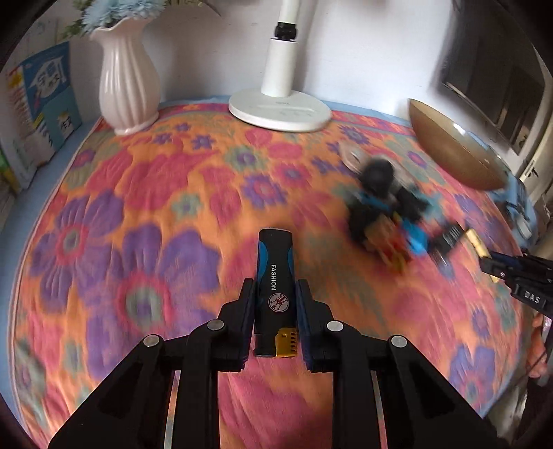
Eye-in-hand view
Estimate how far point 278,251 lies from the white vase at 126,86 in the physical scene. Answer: 27 cm
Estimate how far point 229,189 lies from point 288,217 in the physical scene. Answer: 6 cm
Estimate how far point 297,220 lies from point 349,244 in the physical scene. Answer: 5 cm
